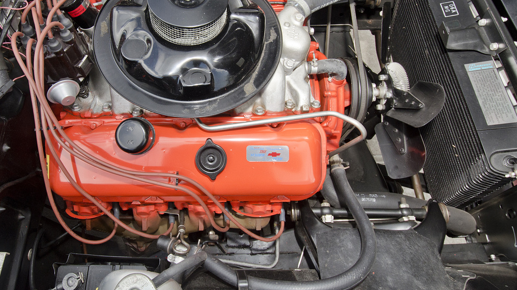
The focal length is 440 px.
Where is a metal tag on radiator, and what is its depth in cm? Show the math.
Location: (490, 93)
Opposite edges: (475, 62), (505, 123)
Size in the image = √((505 - 475)² + (123 - 62)²) = 68 px
Real size ≈ 14.5 cm
Distance = focal length × real size / size in the image = 440 × 14.5 / 68 = 93.8 cm
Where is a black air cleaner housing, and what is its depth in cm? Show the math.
Location: (187, 41)
Opposite edges: (93, 39), (279, 43)
Size in the image = √((279 - 93)² + (43 - 39)²) = 186 px
Real size ≈ 34.8 cm
Distance = focal length × real size / size in the image = 440 × 34.8 / 186 = 82.3 cm
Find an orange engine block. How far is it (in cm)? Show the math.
Location: (175, 151)
Opposite edges: (49, 175), (337, 144)
Size in the image = √((337 - 49)² + (175 - 144)²) = 290 px
Real size ≈ 58.8 cm
Distance = focal length × real size / size in the image = 440 × 58.8 / 290 = 89.2 cm
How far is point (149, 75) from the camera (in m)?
0.825
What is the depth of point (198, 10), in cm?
77.3
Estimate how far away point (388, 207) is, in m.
1.064
